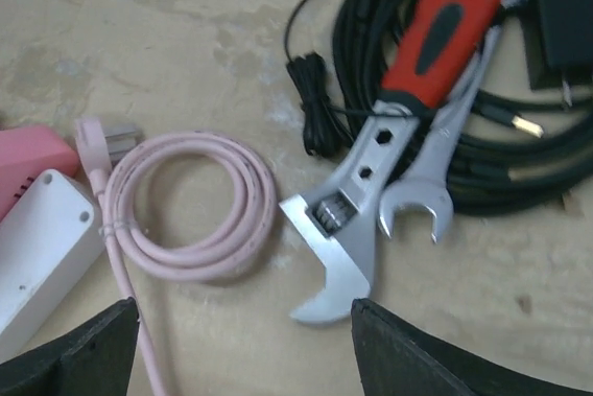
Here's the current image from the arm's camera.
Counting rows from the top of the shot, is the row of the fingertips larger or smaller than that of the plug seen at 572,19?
larger
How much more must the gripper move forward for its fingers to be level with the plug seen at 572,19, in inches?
5.3
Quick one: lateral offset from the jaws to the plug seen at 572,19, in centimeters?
right: 15.5
